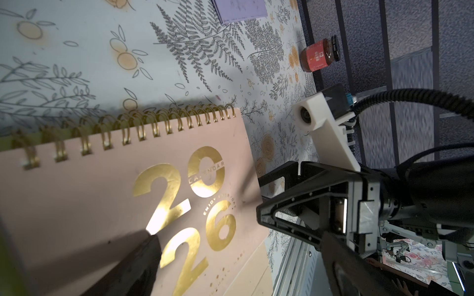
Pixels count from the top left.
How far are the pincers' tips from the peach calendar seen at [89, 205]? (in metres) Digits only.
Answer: 0.078
